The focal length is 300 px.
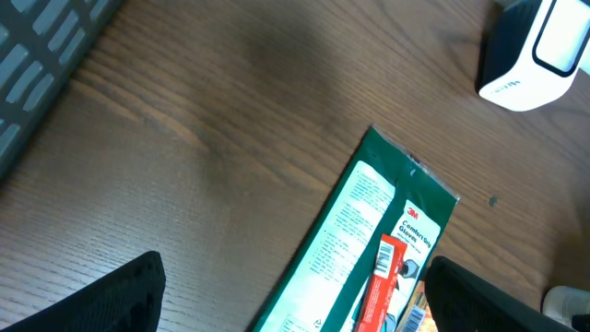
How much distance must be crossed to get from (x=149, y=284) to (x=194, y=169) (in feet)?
0.605

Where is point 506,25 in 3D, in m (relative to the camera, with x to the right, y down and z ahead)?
(0.267, -0.180, 0.377)

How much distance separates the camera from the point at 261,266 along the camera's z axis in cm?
27.4

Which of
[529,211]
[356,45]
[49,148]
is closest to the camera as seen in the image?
[49,148]

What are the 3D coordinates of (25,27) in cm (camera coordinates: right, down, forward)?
(-12.9, -6.6, 14.0)

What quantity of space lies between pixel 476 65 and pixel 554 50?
0.079 m

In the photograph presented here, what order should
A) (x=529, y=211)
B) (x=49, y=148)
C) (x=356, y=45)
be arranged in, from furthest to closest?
(x=529, y=211) > (x=356, y=45) > (x=49, y=148)

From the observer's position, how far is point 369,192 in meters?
0.304

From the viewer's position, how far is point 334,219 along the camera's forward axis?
0.288 m

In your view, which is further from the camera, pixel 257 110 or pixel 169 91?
pixel 257 110

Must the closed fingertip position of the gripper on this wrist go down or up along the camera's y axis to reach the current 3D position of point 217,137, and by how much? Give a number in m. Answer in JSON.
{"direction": "up", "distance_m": 0.060}

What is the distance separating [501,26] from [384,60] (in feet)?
0.599

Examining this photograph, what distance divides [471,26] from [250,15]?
0.302m

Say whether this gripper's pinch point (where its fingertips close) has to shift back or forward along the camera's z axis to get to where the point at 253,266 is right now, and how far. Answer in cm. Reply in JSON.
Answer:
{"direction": "forward", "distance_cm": 17.6}

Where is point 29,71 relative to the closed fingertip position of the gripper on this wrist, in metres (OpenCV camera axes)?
(-0.146, -0.086, 0.067)

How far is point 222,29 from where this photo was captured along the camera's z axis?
0.281 m

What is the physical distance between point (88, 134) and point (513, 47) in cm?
45.0

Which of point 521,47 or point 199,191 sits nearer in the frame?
point 199,191

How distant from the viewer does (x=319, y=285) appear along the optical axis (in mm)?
274

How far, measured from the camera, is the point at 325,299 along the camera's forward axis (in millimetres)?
274

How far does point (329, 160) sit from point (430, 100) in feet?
0.517

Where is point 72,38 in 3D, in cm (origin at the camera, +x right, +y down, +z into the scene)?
(-14.2, -8.1, 18.7)

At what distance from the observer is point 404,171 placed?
324mm

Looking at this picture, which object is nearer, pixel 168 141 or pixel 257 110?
pixel 168 141

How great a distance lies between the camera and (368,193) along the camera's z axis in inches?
11.95

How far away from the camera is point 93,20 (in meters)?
0.202

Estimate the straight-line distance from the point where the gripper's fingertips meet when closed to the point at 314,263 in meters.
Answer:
0.189
